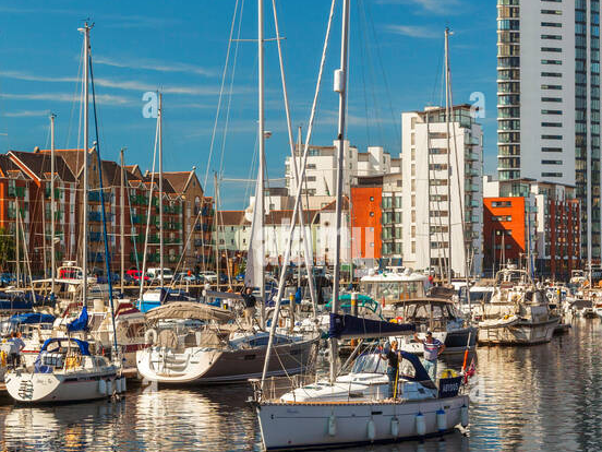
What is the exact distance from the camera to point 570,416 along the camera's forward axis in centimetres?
5222

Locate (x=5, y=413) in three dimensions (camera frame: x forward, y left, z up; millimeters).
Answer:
(52074, 12660, -8035)

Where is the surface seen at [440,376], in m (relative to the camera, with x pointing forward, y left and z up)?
(43.05, -4.94, -5.34)

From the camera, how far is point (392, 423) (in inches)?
1587

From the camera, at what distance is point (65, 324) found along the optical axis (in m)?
68.3

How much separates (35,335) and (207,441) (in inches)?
1105

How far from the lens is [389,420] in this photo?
132 feet

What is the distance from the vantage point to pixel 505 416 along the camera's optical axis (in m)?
52.1

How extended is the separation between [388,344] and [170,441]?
8.63 m

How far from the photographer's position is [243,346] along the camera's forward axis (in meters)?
63.0

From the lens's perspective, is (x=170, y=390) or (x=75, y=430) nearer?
(x=75, y=430)

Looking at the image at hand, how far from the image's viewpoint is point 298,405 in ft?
126

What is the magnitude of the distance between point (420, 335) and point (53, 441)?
20161 mm

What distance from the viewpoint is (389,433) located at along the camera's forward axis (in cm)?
4040

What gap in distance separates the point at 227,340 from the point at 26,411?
15.5 m

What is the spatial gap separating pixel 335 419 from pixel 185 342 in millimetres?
27586

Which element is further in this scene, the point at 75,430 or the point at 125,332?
the point at 125,332

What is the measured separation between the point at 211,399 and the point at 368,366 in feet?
54.8

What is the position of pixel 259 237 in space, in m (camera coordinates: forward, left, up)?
(71.87, 2.47, -0.70)

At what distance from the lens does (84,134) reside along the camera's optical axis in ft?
222
